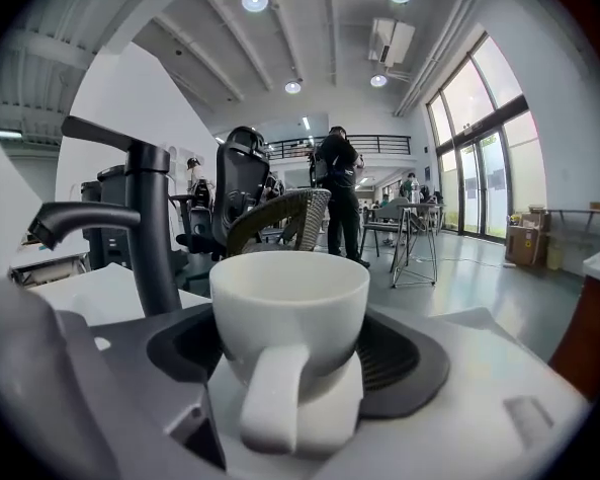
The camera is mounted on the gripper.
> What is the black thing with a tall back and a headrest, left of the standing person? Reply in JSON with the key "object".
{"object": "office chair"}
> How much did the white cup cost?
I can't tell the cup's price from a photo.
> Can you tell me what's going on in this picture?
A white cup sits close to the camera in a large, bright room with chairs, tall windows and a person in dark clothes standing further back.
> farther from camera: the spot at pixel (391, 240) or the cup at pixel (288, 313)? Return JSON.
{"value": "spot at pixel (391, 240)"}
> How far apart, point to point, are the spot at pixel (196, 204) and the cup at pixel (288, 313)? Give it in meters. Return JSON.
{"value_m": 2.34}
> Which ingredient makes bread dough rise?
Yeast
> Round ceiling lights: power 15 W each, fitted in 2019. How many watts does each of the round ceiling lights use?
15 W
> Could you work out the distance between the spot at pixel (407, 167) and the spot at pixel (391, 240)? Give it in meters. Return JSON.
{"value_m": 4.08}
